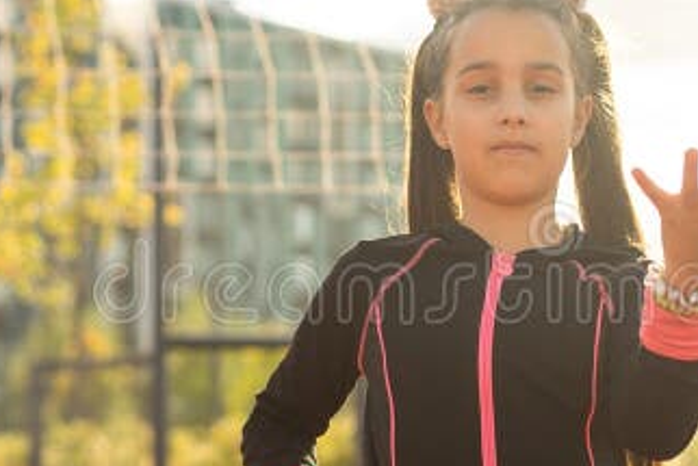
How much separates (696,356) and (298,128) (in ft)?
37.1

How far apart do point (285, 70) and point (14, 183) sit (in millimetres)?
7548

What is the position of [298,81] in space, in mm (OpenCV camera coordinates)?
(-307, -918, 12292)

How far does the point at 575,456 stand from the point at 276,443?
0.46 m

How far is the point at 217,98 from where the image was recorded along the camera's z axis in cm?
1246

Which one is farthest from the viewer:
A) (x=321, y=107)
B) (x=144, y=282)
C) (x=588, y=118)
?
(x=144, y=282)

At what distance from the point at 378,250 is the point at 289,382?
0.23m

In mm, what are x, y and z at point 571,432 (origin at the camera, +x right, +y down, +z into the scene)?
(291, 261, 2640)

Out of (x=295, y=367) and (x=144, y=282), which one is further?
(x=144, y=282)

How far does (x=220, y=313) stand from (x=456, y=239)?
3405cm

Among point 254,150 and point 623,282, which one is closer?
point 623,282

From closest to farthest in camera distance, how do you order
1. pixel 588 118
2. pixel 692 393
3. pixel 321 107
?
pixel 692 393
pixel 588 118
pixel 321 107

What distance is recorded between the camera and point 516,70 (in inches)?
111

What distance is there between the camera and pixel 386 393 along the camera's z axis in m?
2.74

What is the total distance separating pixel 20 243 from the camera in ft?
64.0

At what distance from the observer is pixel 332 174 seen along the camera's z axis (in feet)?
44.4

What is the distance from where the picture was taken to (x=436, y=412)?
266cm

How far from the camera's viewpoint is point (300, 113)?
11920 millimetres

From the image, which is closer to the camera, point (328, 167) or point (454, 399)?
point (454, 399)

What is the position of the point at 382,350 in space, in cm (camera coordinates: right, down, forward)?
(5, 16, 276)

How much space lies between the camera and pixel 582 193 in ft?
9.96

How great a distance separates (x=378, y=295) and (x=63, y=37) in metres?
16.3

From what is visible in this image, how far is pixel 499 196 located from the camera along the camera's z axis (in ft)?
9.22
